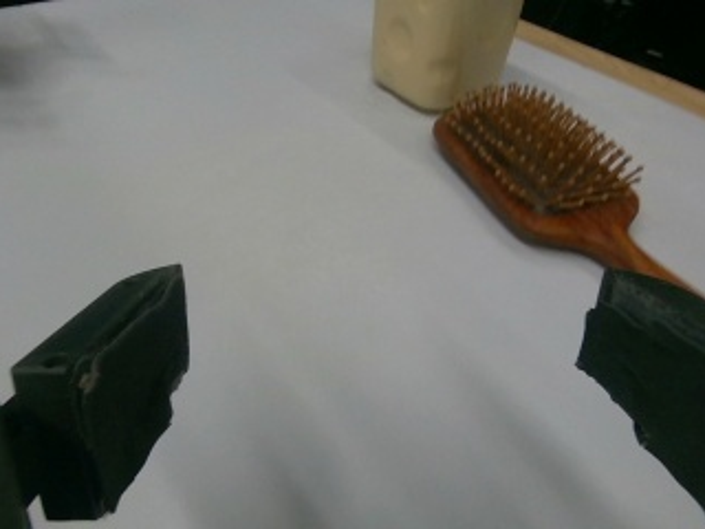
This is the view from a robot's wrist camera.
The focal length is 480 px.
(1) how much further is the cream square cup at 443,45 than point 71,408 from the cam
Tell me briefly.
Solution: Something like 257 mm.
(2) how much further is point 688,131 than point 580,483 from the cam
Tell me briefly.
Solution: Something like 181 mm.
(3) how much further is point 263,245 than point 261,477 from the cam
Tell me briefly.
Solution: Something like 82 mm.
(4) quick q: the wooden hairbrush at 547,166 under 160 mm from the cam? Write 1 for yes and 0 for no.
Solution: 0
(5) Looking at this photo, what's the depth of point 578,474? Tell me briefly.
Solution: About 183 mm.
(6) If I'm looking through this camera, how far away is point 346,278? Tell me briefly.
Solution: 245 mm or so.
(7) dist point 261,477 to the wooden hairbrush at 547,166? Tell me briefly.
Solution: Just about 216 mm.
